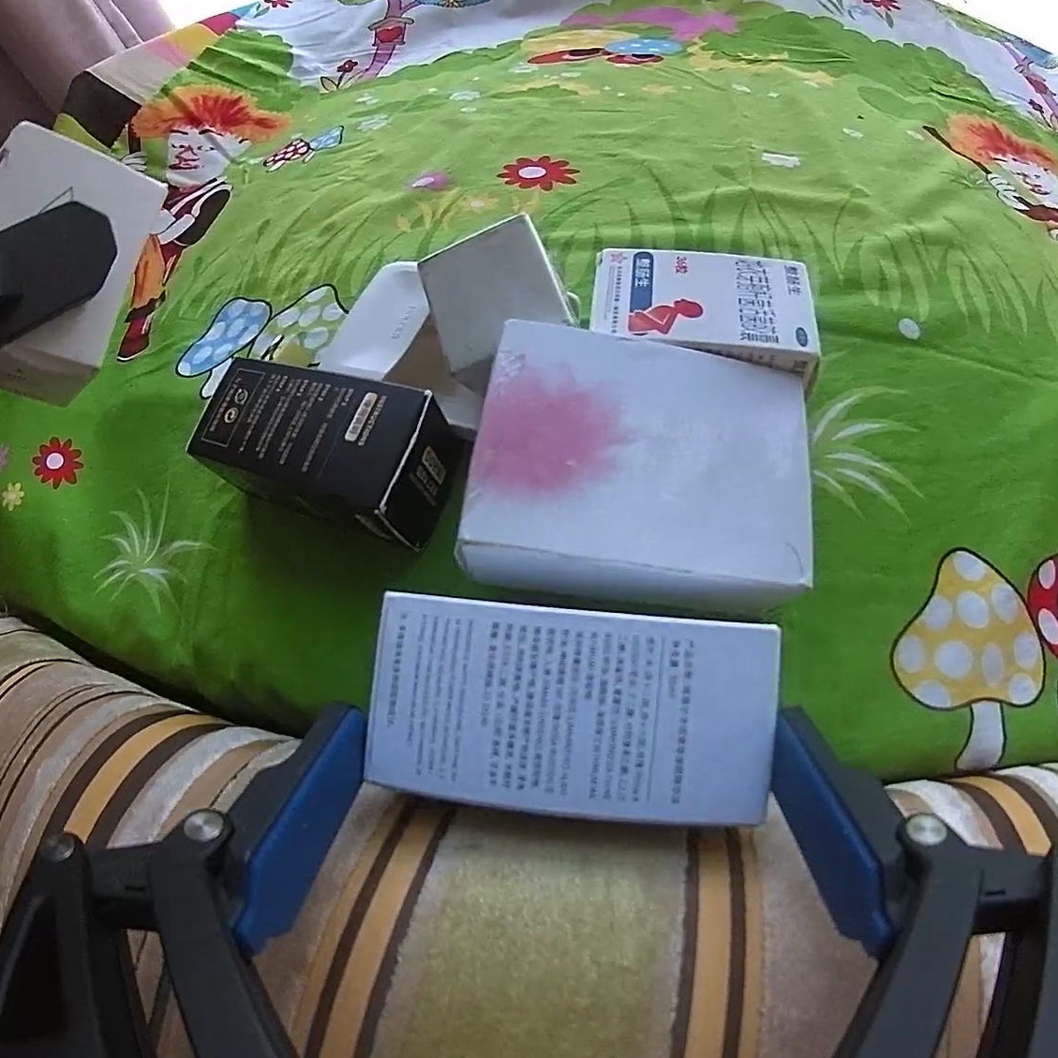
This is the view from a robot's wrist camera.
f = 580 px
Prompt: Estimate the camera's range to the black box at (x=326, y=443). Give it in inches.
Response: 6.0 in

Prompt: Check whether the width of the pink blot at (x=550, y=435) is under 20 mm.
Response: No

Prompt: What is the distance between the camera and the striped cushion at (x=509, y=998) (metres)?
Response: 0.079 m

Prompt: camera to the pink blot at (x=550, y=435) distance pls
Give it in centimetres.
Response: 14.1 cm

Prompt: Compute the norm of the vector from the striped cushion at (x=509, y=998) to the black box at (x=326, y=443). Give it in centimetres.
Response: 14.5 cm

